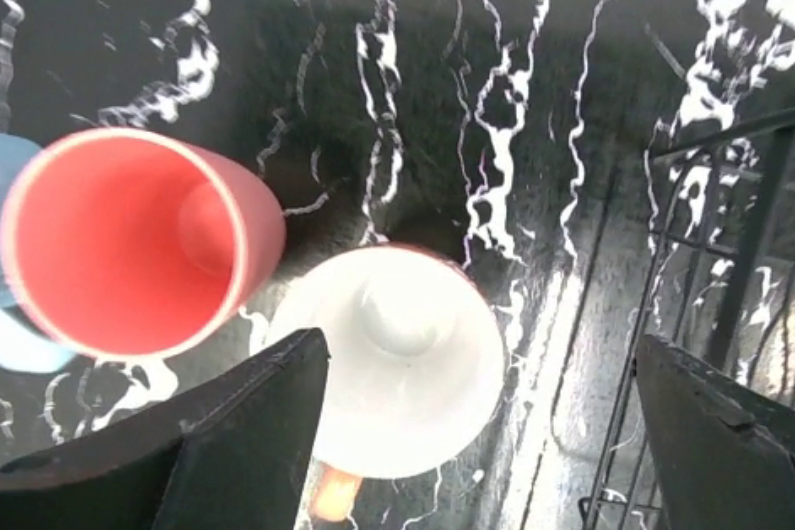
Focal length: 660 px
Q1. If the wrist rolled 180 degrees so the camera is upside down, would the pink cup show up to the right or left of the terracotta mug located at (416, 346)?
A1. right

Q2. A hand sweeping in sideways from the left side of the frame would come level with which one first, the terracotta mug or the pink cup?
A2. the pink cup

